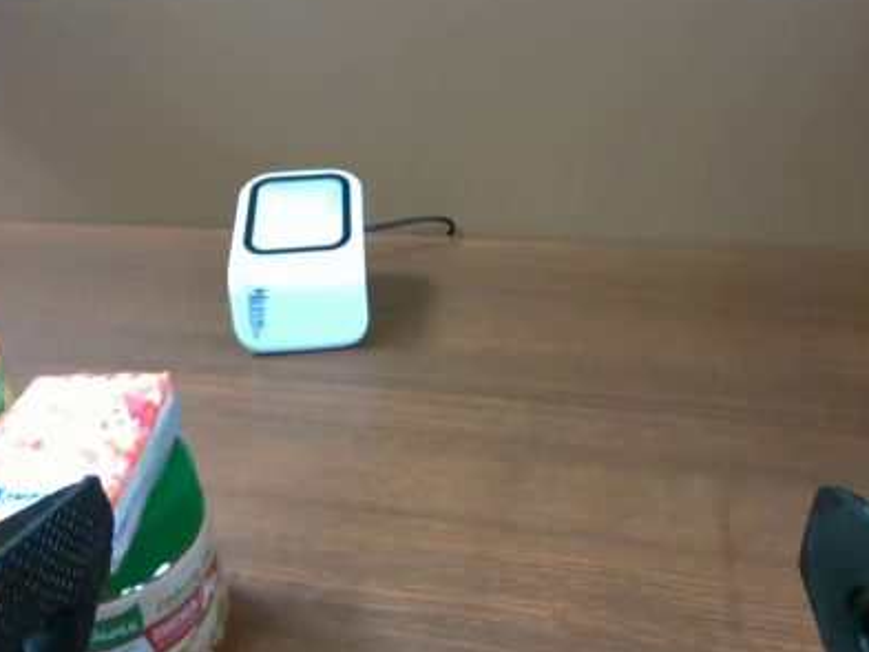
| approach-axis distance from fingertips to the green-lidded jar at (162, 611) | 99 mm |
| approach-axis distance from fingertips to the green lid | 113 mm |
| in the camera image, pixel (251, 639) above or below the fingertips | Below |
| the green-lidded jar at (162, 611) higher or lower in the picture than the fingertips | Lower |
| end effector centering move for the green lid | Left by 99 mm and down by 115 mm |
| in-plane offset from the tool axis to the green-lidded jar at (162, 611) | Left by 102 mm and down by 141 mm |
